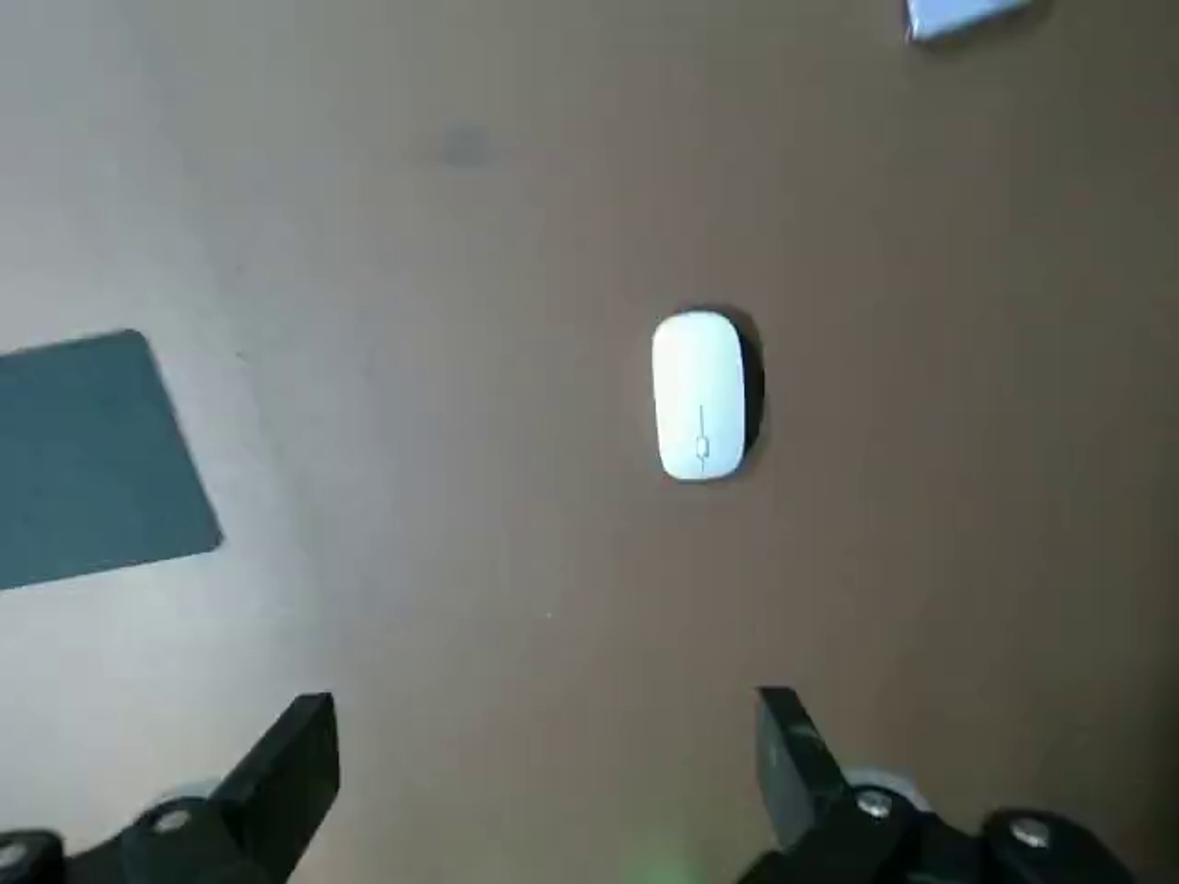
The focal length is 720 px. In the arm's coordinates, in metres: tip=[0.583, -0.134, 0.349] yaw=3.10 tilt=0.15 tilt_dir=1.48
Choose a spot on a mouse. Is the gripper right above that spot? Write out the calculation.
Mouse: at (697, 363)
Where the gripper would land: (584, 391)
Gap right in the picture ≈ 0.074 m
Gap up in the picture ≈ 0.022 m
Picture right, in the arm's axes = (cos(yaw), sin(yaw)) = (cos(3.10), sin(3.10)) = (-0.999, 0.042)
Picture up, in the arm's axes = (-sin(yaw), cos(yaw)) = (-0.042, -0.999)
Move = gap right · picture right + gap up · picture up = 0.074 · (-0.999, 0.042) + 0.022 · (-0.042, -0.999) = (-0.075, -0.019) m
New position = tip + move = (0.583, -0.134) + (-0.075, -0.019) = (0.508, -0.153) m
Distance to move = √((-0.075)² + (-0.019)²) = 0.077 m
Lined up (within 0.02 m)? 0.077 ≥ 0.02, so no
